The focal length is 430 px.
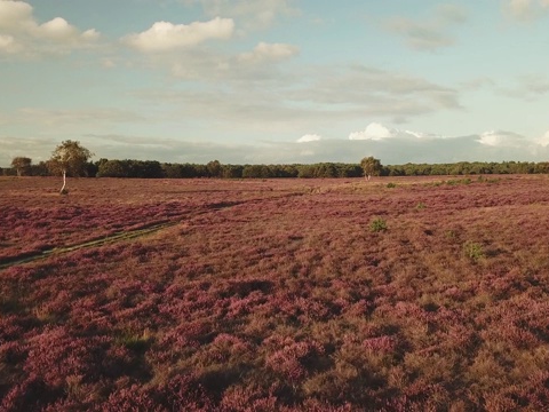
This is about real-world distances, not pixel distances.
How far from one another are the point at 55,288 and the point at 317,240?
13.8 meters

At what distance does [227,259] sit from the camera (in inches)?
821

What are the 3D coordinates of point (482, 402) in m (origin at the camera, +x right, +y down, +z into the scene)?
(3.65, 3.45, 7.44)

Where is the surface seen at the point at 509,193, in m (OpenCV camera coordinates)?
(28.63, -1.45, 51.46)

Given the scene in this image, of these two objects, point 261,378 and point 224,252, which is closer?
point 261,378

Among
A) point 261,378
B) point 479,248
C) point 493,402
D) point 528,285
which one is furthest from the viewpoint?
point 479,248

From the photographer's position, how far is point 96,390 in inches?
332

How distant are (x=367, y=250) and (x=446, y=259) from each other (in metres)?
4.06

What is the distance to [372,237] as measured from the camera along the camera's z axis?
25144mm

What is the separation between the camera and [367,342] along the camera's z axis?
9.99 metres

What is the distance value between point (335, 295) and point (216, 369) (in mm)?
6073

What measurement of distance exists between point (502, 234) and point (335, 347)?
60.0ft

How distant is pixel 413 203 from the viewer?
46710mm

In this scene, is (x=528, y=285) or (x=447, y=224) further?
(x=447, y=224)

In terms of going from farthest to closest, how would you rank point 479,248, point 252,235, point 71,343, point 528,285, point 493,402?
1. point 252,235
2. point 479,248
3. point 528,285
4. point 71,343
5. point 493,402

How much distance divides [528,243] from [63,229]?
100 feet

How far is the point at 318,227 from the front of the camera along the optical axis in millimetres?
31120

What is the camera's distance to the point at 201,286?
1599 cm

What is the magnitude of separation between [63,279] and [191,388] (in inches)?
437

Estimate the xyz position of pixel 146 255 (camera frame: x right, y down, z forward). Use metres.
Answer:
(-6.51, 2.55, 22.32)

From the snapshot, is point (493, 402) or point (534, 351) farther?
point (534, 351)

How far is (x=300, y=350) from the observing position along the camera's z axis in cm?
972

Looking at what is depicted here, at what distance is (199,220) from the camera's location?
37.6 m
